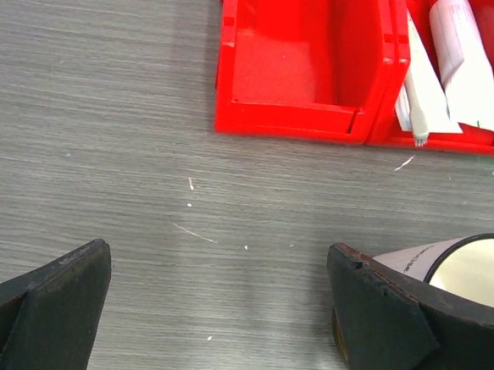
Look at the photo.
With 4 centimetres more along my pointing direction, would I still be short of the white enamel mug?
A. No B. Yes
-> A.
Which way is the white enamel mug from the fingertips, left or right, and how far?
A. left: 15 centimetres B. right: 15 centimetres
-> B.
